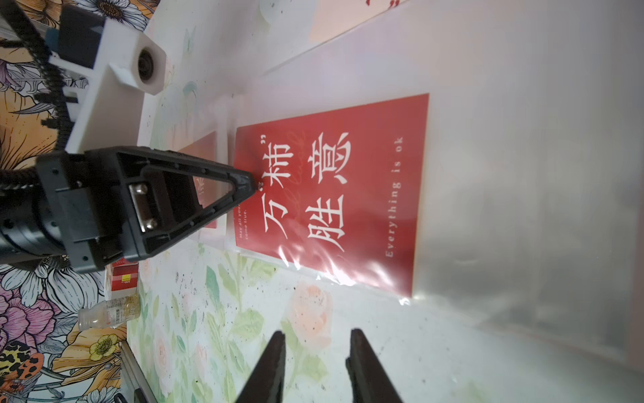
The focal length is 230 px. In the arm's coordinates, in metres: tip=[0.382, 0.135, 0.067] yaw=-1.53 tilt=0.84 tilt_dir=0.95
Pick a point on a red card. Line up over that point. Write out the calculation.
Red card: pixel (334, 195)
Going straight down, the gripper lands at: (378, 301)
Offset right in the image ≈ -0.029 m
Offset up in the image ≈ 0.060 m
Image right, in the arm's axes = (cos(yaw), sin(yaw)) = (cos(-1.53), sin(-1.53)) = (0.041, -0.999)
Image up, in the arm's axes = (-sin(yaw), cos(yaw)) = (0.999, 0.041)
Move = offset right * image right + offset up * image up = -0.029 * (0.041, -0.999) + 0.060 * (0.999, 0.041) = (0.059, 0.031) m
New position = tip + move = (0.382, 0.135) + (0.059, 0.031) = (0.441, 0.166) m
Distance to move = sqrt(0.059^2 + 0.031^2) = 0.067 m
Lined up to begin with (within 0.02 m)? 0.067 >= 0.02, so no
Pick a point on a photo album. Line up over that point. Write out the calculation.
Photo album: pixel (488, 139)
Going straight down, the gripper lands at: (378, 301)
Offset right in the image ≈ 0.053 m
Offset up in the image ≈ 0.081 m
Image right, in the arm's axes = (cos(yaw), sin(yaw)) = (cos(-1.53), sin(-1.53)) = (0.041, -0.999)
Image up, in the arm's axes = (-sin(yaw), cos(yaw)) = (0.999, 0.041)
Move = offset right * image right + offset up * image up = 0.053 * (0.041, -0.999) + 0.081 * (0.999, 0.041) = (0.083, -0.050) m
New position = tip + move = (0.382, 0.135) + (0.083, -0.050) = (0.465, 0.085) m
Distance to move = sqrt(0.083^2 + (-0.050)^2) = 0.097 m
Lined up to begin with (within 0.02 m)? 0.097 >= 0.02, so no
